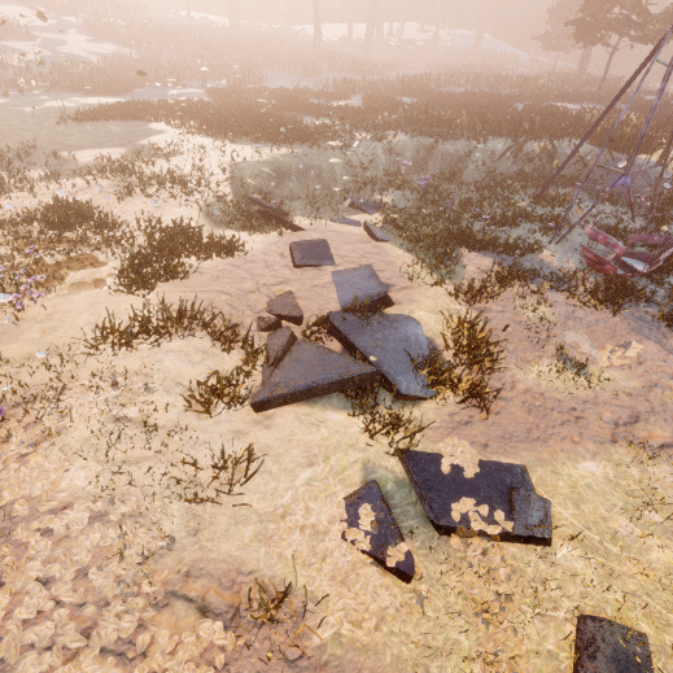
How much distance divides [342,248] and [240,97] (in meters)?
19.5

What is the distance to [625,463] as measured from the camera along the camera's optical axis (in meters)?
5.44

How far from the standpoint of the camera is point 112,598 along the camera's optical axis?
3.88 m

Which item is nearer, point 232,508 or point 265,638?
point 265,638

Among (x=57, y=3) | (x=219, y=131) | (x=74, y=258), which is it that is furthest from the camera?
(x=57, y=3)

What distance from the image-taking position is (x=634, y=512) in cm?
484

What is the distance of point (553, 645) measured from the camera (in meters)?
3.71

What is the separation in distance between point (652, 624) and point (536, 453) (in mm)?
2129

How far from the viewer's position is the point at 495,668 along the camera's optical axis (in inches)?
139

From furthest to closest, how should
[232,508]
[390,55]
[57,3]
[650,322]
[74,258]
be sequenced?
[390,55] → [57,3] → [74,258] → [650,322] → [232,508]

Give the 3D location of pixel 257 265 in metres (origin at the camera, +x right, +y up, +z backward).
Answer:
(-1.89, 1.70, -10.12)

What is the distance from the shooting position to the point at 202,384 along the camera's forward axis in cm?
613

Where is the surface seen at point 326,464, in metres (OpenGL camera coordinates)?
(-0.13, -1.69, -5.36)

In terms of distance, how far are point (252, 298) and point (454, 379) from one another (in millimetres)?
4491

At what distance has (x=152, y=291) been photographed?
851 cm

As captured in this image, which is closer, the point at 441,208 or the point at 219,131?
the point at 441,208

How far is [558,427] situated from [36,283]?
31.9 ft

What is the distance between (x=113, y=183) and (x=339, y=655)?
46.1 ft

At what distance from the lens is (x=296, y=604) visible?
3.98m

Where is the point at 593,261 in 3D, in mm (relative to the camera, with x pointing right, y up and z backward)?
(6078, 1766, -9768)

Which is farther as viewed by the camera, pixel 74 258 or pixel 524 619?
pixel 74 258

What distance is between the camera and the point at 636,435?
5.86 m

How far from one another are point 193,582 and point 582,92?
43196 millimetres
